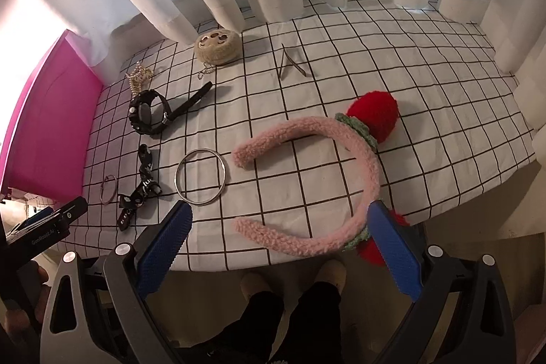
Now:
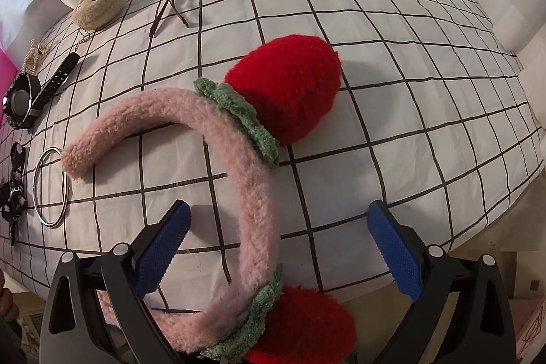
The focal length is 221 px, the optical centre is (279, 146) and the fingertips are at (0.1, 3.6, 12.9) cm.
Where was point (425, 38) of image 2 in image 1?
[442, 79]
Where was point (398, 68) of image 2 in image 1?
[425, 103]
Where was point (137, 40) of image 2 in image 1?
[268, 80]
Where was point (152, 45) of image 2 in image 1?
[283, 86]
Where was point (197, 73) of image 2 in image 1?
[322, 107]
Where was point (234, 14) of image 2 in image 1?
[333, 70]
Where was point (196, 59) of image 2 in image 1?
[319, 99]
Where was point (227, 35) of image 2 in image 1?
[333, 85]
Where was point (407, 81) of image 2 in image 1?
[430, 110]
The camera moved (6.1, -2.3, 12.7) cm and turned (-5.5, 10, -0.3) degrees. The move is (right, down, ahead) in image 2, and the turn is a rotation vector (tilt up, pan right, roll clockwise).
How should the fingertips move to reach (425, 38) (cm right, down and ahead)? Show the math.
In image 1: (442, 79)
Lens distortion: too large to triangulate
Depth: about 15.2 cm
Right of the camera: about 13.5 cm
Down from the camera: about -10.0 cm
From the fingertips = (right, down, depth) - fingertips = (13.5, -10.0, 15.2) - (0.1, 3.6, 12.9) = (13.4, -13.6, 2.3) cm
Is that point where the fingertips would close? no
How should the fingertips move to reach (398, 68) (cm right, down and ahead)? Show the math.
In image 1: (425, 103)
Lens distortion: too large to triangulate
Depth: about 13.9 cm
Right of the camera: about 8.7 cm
Down from the camera: about -5.8 cm
From the fingertips = (right, down, depth) - fingertips = (8.7, -5.8, 13.9) - (0.1, 3.6, 12.9) = (8.6, -9.4, 1.0) cm
Is that point where the fingertips would close? no
